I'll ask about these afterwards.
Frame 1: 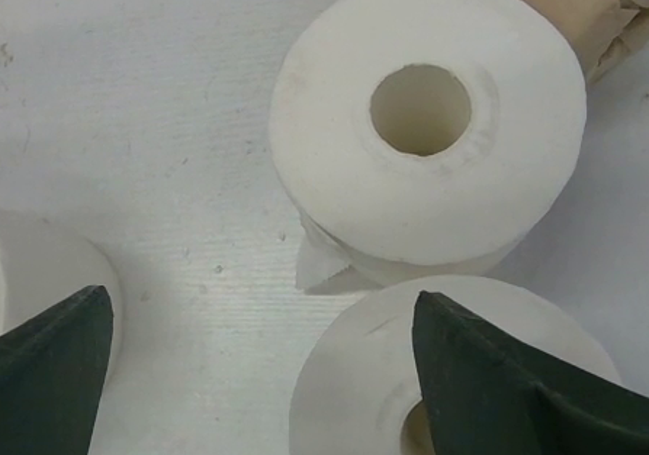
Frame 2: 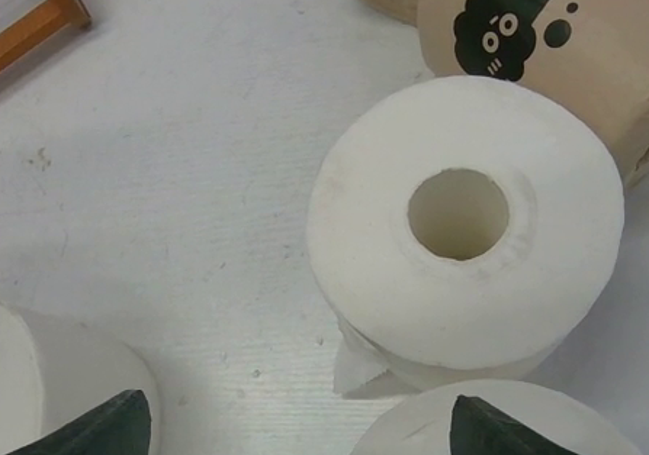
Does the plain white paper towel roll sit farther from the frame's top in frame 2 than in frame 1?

yes

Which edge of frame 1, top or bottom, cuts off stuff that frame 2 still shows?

top

